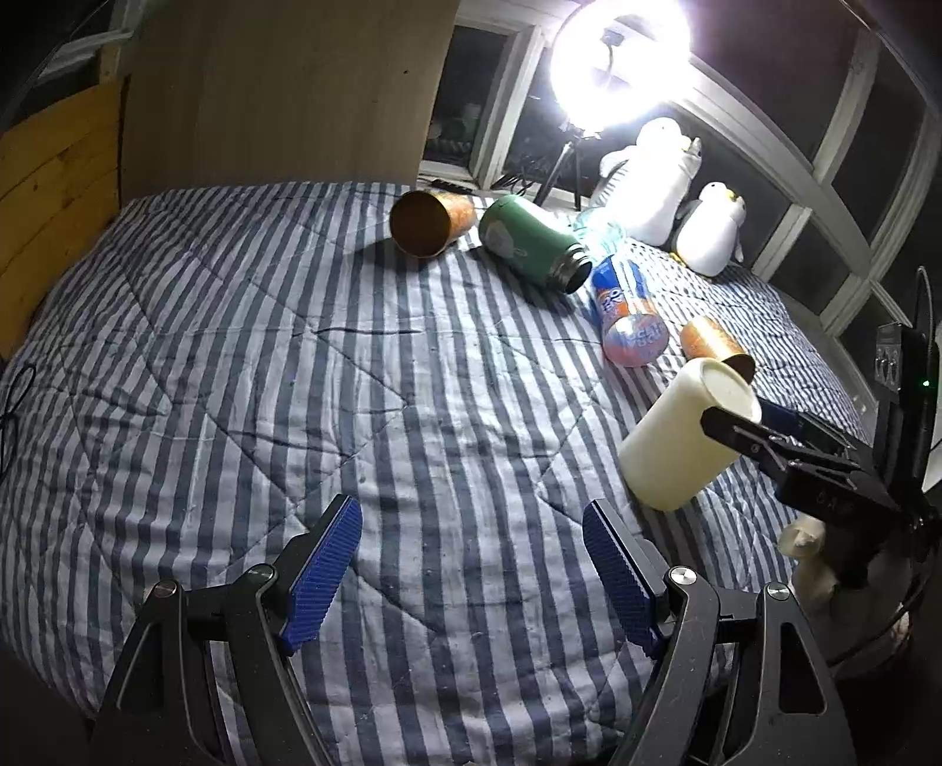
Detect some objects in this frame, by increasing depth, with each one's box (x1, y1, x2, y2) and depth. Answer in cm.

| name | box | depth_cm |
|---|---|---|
| brown cup | [680, 316, 756, 384] | 34.2 |
| brown cup | [390, 190, 476, 258] | 35.0 |
| green bottle | [479, 194, 592, 293] | 35.2 |
| clear plastic bottle | [572, 207, 627, 264] | 41.6 |
| penguin plush toy | [590, 117, 701, 247] | 54.3 |
| penguin plush toy | [670, 182, 746, 277] | 56.3 |

